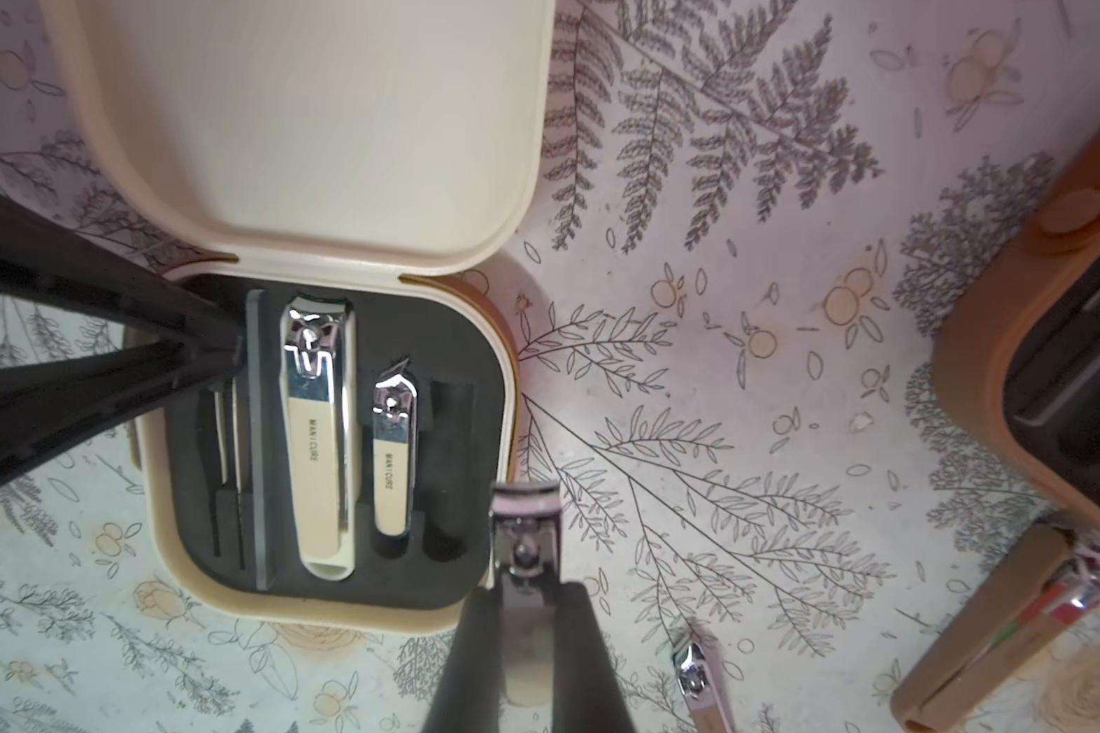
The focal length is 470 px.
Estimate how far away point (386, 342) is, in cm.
13.5
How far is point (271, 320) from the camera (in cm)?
13.1
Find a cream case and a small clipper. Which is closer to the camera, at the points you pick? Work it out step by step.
Cream case: pixel (305, 85), depth ≈ 11.6 cm
Small clipper: pixel (394, 391), depth ≈ 13.7 cm
Depths: 11.6 < 13.7
Closer to the camera: cream case
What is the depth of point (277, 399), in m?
0.138
